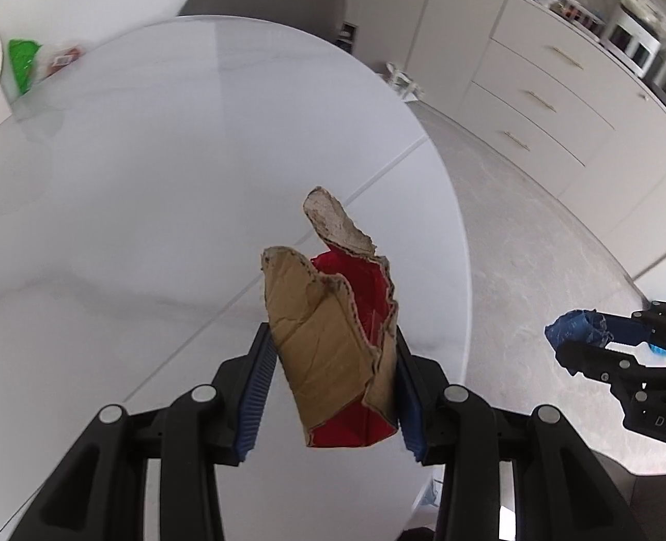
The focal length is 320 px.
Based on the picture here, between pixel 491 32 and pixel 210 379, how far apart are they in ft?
5.833

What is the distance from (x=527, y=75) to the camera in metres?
1.148

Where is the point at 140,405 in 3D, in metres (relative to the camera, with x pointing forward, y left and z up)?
(0.205, 0.154, -0.111)

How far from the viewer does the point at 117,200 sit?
0.287 meters

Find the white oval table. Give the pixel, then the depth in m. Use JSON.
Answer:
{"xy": [126, 212], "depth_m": 0.282}

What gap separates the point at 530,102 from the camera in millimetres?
1236

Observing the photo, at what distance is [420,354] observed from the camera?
261mm

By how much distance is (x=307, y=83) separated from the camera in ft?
1.397

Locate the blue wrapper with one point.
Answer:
[577, 329]

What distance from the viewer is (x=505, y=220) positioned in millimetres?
1374

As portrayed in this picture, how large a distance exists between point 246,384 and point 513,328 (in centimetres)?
129.9

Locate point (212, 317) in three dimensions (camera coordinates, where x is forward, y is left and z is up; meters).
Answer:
(0.250, 0.100, -0.039)

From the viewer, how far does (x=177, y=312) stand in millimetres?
246

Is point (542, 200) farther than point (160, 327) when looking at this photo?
Yes

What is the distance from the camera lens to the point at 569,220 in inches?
57.98

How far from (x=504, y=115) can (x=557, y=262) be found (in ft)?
2.727

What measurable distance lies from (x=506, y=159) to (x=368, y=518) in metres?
1.916

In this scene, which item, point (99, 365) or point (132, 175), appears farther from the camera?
point (132, 175)

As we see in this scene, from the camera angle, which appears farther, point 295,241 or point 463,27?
point 463,27
